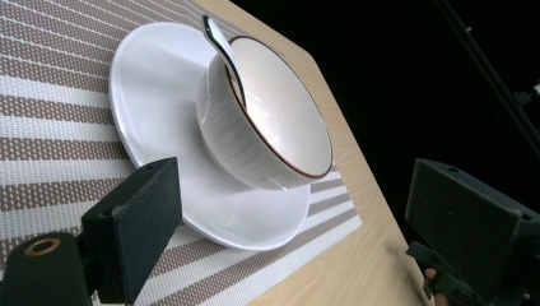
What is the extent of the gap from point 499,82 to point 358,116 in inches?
21.18

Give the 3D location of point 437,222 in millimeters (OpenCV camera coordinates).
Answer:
(48, 20, 79)

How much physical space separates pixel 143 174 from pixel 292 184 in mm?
116

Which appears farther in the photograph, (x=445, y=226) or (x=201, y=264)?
(x=201, y=264)

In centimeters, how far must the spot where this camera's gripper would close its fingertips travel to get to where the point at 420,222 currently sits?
4.9

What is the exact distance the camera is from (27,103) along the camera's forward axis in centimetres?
13.6

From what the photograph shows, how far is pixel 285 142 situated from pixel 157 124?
105 millimetres

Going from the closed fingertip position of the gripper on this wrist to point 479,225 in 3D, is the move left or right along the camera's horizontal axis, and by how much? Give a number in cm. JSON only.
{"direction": "right", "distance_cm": 4.0}

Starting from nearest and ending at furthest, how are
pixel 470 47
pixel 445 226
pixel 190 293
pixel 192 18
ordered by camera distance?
pixel 445 226 → pixel 190 293 → pixel 192 18 → pixel 470 47

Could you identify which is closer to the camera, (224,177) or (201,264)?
(201,264)

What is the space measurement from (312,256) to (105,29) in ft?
0.832

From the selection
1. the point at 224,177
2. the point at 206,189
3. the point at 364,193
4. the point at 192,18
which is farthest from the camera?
the point at 364,193

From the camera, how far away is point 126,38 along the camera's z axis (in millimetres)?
181

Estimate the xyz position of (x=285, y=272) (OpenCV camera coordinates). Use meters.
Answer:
(0.013, 0.097, 0.225)

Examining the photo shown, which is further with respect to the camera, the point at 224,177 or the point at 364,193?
the point at 364,193

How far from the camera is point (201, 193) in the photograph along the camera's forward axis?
185 millimetres

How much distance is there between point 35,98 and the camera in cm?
14.0

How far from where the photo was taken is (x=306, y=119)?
0.243 meters

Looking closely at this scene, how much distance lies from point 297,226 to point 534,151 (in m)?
1.160

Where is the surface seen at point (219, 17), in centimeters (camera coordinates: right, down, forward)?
(-6.4, -17.2, 34.9)

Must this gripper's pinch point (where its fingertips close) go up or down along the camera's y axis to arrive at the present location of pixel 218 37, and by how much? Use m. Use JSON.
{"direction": "up", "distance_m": 0.066}

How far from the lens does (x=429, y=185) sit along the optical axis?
3.23 inches

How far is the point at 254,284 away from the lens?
0.194 meters

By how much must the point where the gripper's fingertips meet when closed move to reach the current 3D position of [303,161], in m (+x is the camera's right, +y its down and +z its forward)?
(0.018, -0.001, 0.110)

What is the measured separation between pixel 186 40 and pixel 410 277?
47.7 centimetres

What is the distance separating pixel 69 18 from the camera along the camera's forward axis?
0.177 metres

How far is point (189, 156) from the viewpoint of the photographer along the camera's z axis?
19.5 cm
